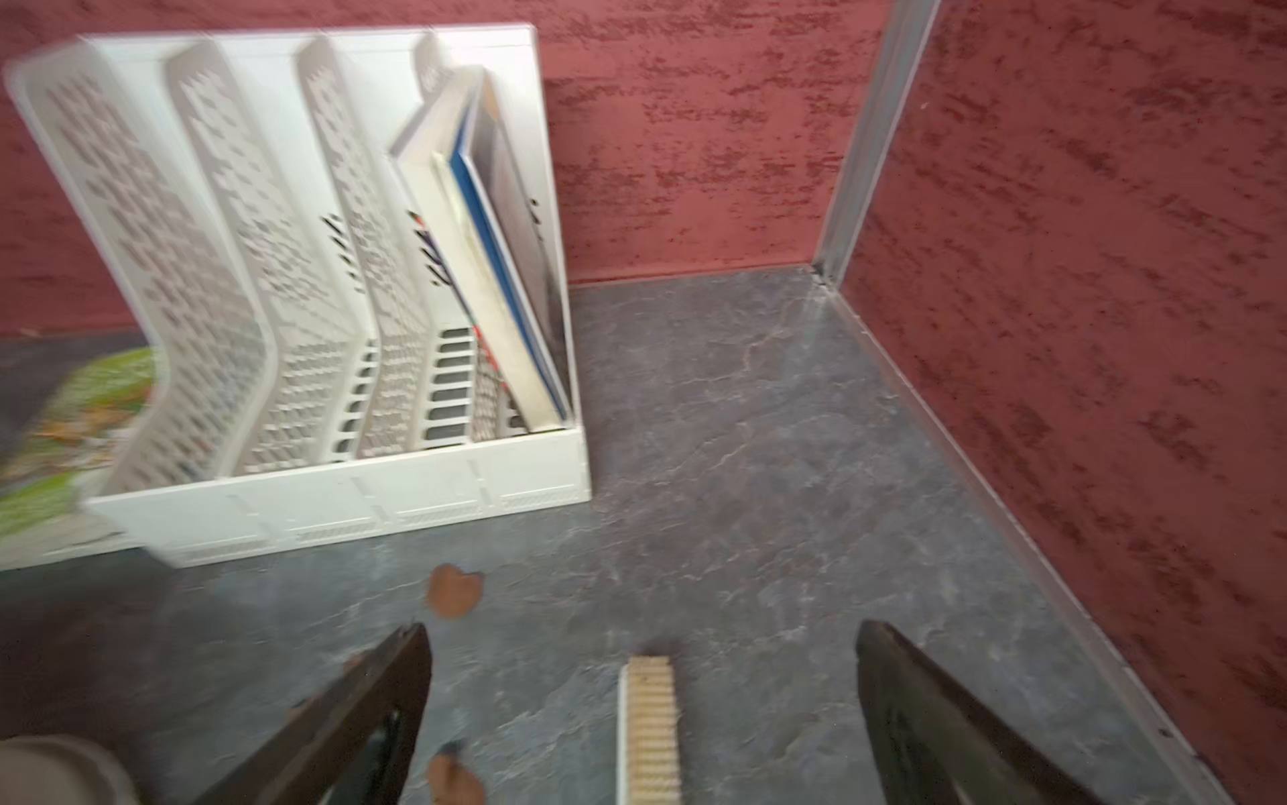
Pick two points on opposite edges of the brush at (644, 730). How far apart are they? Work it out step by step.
True size ≈ 3.6 cm
Endpoints: (617, 730), (677, 730)
Size in the image = 677 - 617 = 60 px
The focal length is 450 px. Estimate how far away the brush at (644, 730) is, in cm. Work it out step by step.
Distance from the camera = focal length × true size / size in the image = 450 × 3.6 / 60 = 27.0 cm
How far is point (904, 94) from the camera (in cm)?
51.0
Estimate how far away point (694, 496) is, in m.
0.401
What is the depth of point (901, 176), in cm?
53.6
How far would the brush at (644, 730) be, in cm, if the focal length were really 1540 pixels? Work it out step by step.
Distance from the camera = focal length × true size / size in the image = 1540 × 3.6 / 60 = 92.4 cm
